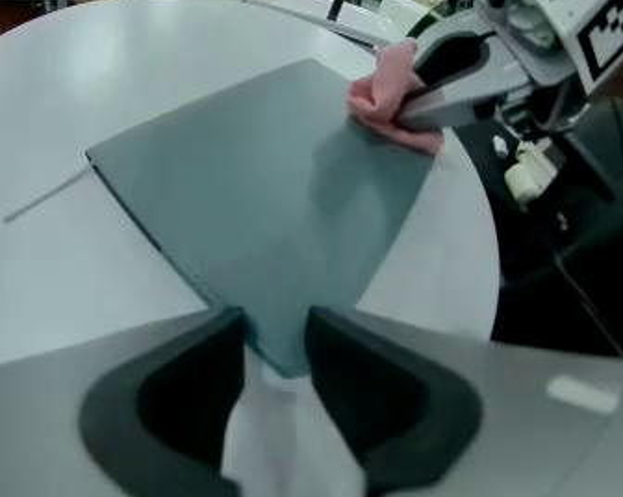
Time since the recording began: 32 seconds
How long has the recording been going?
32 seconds
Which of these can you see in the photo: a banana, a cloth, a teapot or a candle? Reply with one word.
Cloth
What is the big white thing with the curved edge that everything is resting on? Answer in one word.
Table
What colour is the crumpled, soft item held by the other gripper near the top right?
Pink
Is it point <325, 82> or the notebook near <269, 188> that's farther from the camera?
The farther one is point <325, 82>.
